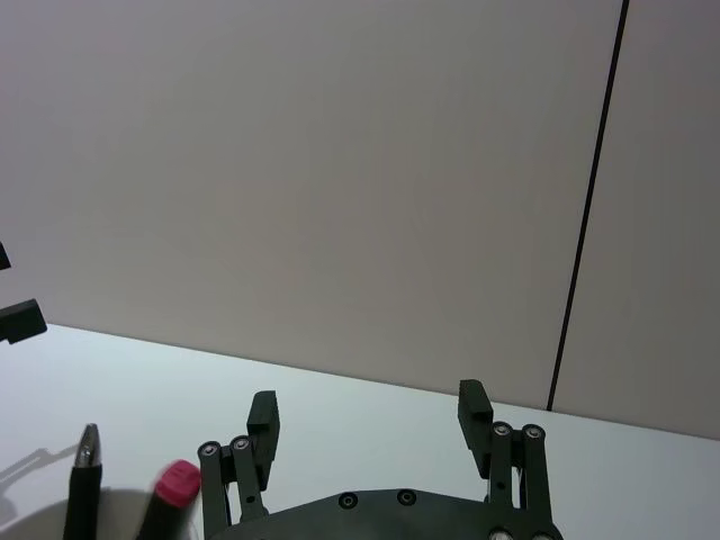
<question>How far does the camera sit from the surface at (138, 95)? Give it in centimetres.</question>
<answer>43.0</answer>
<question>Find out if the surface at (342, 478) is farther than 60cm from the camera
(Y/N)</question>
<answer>N.</answer>
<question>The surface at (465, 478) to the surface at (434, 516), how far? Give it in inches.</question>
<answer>11.3</answer>
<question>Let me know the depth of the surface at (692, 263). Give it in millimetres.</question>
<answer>343</answer>
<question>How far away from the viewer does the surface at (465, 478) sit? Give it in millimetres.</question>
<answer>348</answer>
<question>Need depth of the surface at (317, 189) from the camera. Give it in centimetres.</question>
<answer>41.0</answer>
